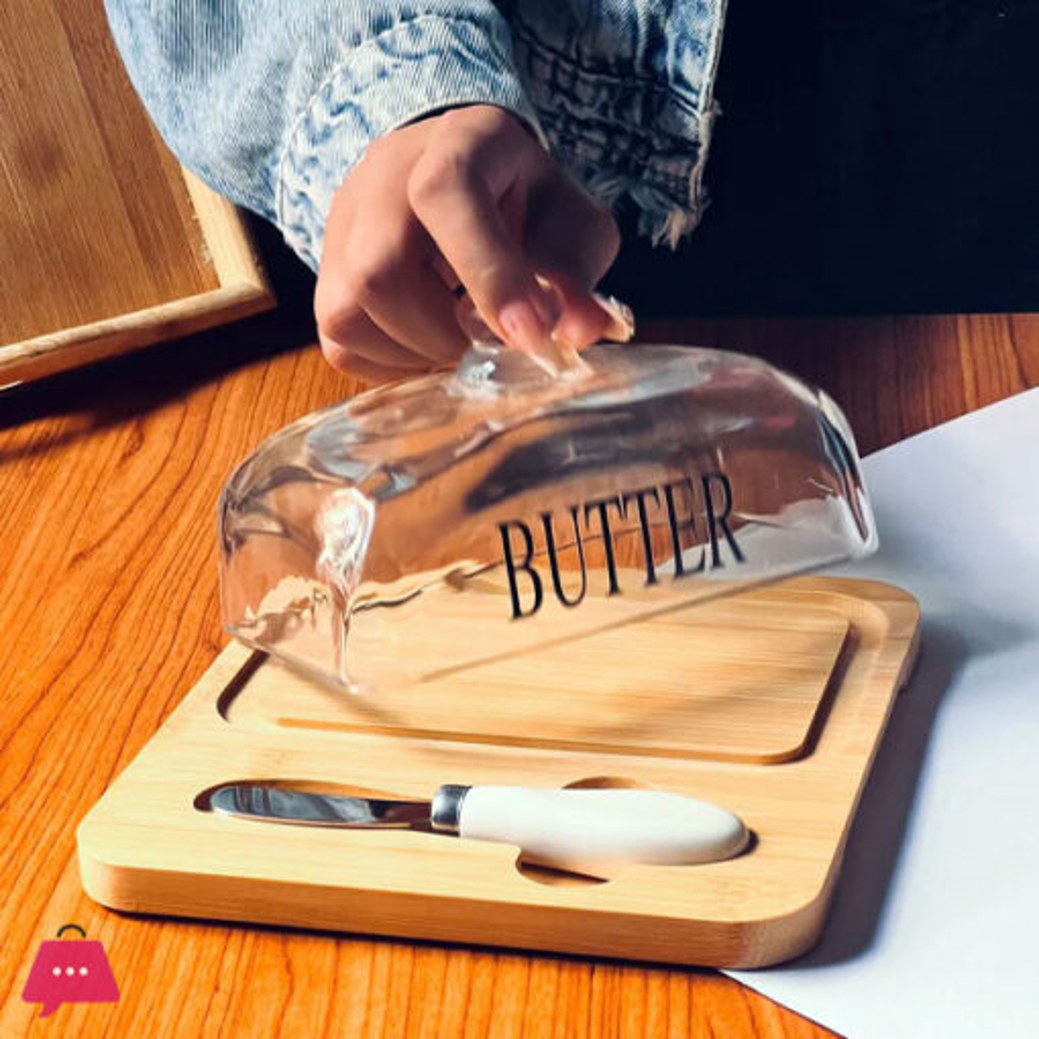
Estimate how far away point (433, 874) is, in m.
0.576
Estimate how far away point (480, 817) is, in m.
0.521
